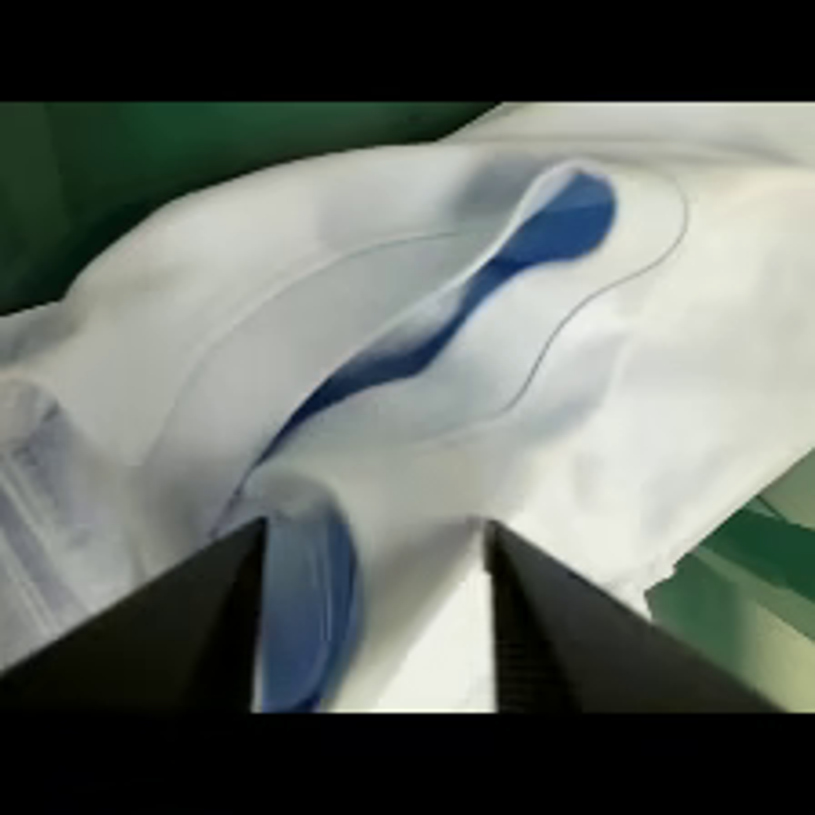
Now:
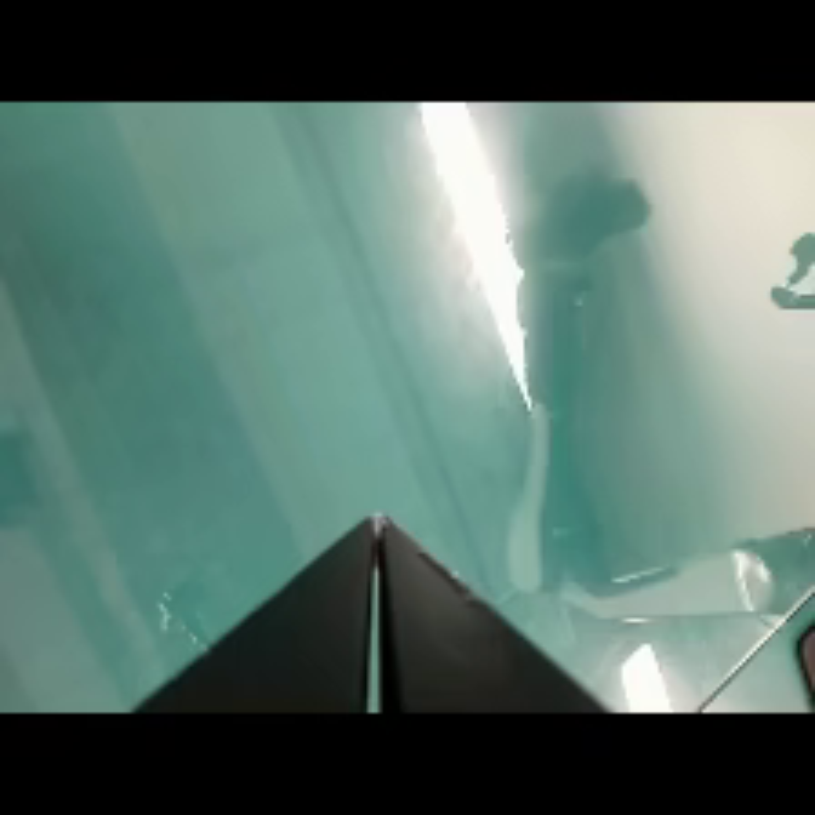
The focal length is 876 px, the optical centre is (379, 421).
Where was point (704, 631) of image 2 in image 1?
out of view
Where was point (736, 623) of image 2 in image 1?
out of view
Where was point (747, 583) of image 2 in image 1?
out of view
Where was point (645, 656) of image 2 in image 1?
out of view
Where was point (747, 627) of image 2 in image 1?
out of view
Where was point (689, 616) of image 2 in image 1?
out of view
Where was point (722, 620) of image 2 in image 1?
out of view
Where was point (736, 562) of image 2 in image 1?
out of view
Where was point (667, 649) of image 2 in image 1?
out of view
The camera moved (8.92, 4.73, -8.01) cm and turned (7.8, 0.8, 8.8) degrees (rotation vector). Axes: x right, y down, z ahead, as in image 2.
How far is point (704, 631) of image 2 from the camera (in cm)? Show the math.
Match in image 1: out of view, so can't triangulate
Depth: about 52.9 cm
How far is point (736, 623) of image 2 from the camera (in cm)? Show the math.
Match in image 1: out of view, so can't triangulate
Depth: about 54.5 cm
